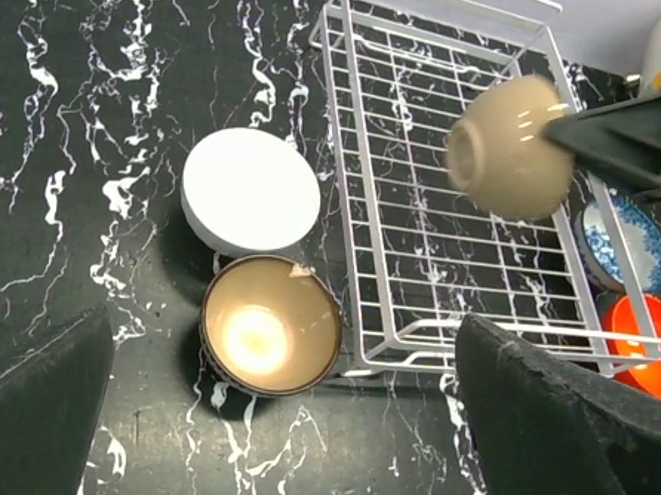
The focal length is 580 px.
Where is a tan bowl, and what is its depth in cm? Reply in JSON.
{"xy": [271, 322], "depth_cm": 48.7}
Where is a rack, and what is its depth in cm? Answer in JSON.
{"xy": [415, 34], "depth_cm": 68.3}
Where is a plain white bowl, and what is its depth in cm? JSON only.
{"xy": [251, 196], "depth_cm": 47.9}
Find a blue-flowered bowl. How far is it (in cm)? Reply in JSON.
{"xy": [649, 255], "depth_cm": 65.4}
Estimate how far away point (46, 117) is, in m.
0.519
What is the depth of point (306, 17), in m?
0.697
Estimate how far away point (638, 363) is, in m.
0.508
